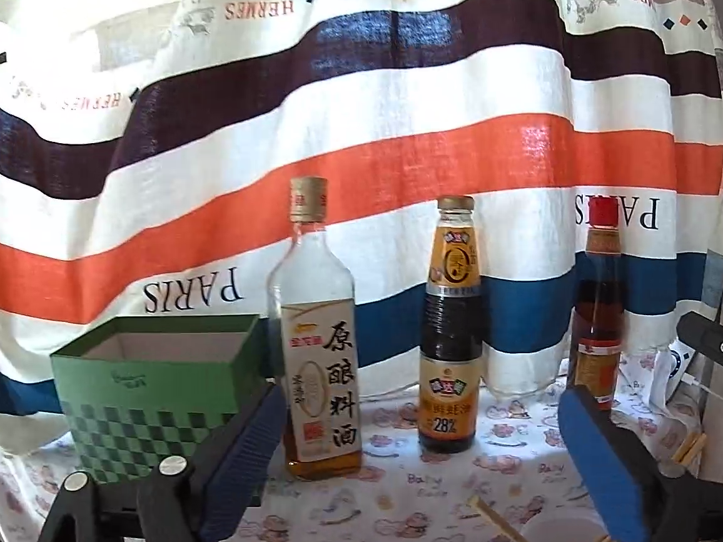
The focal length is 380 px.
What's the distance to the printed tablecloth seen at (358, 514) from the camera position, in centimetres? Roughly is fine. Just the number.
30
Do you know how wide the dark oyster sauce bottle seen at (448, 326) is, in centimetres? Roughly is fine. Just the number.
6
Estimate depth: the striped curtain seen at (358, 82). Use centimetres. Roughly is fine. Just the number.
30
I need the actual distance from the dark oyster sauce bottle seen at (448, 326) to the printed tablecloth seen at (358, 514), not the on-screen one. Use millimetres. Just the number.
194
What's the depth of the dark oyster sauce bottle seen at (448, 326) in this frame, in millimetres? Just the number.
339
